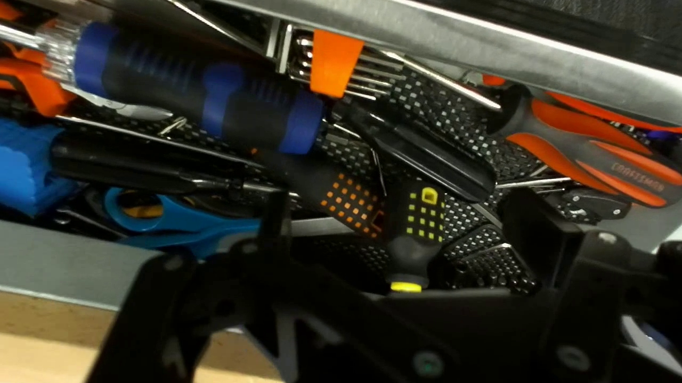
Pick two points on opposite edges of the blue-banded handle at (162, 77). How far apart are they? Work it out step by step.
Physical span ~ 12.6 cm
Edges: (76, 48), (317, 130)
Span in the image = sqrt((317 - 76)**2 + (130 - 48)**2) = 255 px
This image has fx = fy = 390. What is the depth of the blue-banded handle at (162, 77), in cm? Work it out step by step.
Depth = focal length * physical span / span in the image = 390 * 12.6 / 255 = 19.3 cm
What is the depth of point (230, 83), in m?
0.199
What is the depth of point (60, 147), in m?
0.237
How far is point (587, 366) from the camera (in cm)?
6.7
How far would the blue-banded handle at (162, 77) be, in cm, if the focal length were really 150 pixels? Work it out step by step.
Depth = focal length * physical span / span in the image = 150 * 12.6 / 255 = 7.4 cm
